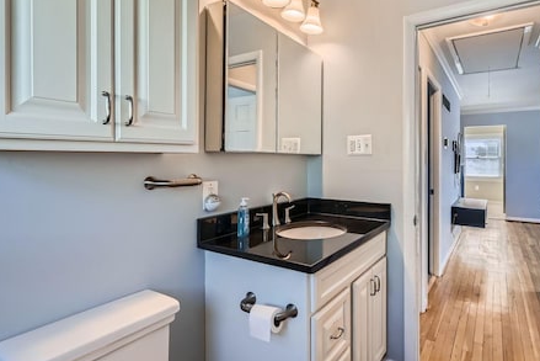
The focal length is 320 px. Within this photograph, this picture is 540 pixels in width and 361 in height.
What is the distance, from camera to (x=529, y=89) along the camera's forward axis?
477 centimetres

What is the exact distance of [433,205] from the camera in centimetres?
325

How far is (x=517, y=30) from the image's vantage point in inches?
97.4

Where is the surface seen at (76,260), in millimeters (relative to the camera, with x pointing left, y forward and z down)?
(607, 1085, 248)

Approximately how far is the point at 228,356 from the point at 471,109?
719 cm

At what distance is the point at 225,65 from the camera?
1466 mm

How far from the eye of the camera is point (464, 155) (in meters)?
6.97

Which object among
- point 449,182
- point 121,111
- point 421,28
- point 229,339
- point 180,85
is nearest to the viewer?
point 121,111

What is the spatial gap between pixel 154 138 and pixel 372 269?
128cm

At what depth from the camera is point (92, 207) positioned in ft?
3.65

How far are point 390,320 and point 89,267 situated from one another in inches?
65.1

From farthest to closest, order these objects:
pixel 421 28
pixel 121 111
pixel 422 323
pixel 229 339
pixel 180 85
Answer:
pixel 422 323 → pixel 421 28 → pixel 229 339 → pixel 180 85 → pixel 121 111

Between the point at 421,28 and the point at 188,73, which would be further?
the point at 421,28

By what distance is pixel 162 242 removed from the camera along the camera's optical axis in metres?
1.33

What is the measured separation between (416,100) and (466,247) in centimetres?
366

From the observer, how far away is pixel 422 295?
8.83 feet

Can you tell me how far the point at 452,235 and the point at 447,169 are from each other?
3.90 feet

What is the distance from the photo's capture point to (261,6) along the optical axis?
5.72ft

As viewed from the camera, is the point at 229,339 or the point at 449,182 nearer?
the point at 229,339

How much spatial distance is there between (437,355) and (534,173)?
600cm

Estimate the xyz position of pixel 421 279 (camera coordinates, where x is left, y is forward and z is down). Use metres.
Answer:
(-1.24, 2.60, 0.80)

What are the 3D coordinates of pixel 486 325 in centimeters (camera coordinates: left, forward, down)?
(-166, 242, 110)

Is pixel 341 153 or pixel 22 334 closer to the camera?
pixel 22 334
